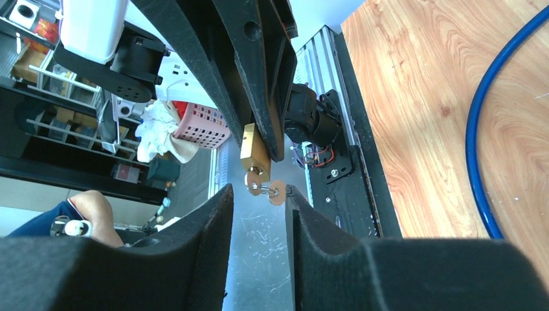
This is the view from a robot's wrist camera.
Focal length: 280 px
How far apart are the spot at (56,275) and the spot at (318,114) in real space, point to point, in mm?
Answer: ~496 millimetres
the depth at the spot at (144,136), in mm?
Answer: ~893 millimetres
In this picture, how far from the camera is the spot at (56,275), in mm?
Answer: ~31 millimetres
